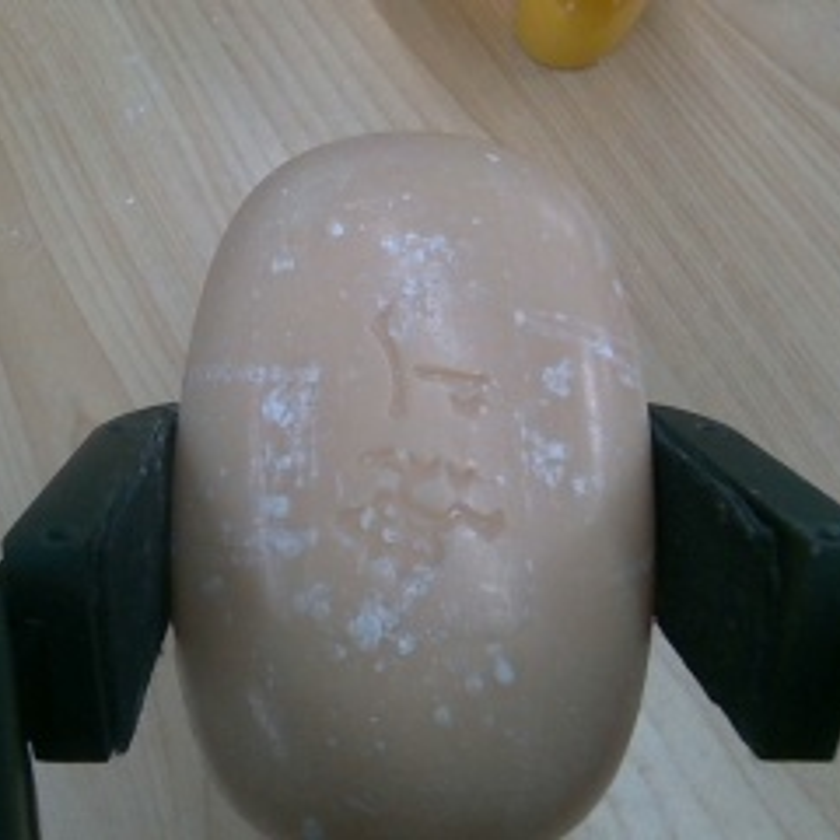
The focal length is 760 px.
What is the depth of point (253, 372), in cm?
8.1
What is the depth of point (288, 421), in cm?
7.9
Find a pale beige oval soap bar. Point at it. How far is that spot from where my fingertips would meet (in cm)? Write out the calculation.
Where the fingertips would meet: pixel (405, 463), depth ≈ 11.2 cm
Pale beige oval soap bar: pixel (411, 586), depth ≈ 7.4 cm
Forward = object depth - fingertip depth = 7.4 - 11.2 = -3.8 cm
Right of the fingertips ≈ -0.2 cm
Down from the fingertips ≈ 1.0 cm
Distance = √(forward² + right² + down²) = √((-3.8)² + (-0.2)² + 1.0²) = 3.9 cm
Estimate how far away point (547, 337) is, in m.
0.082
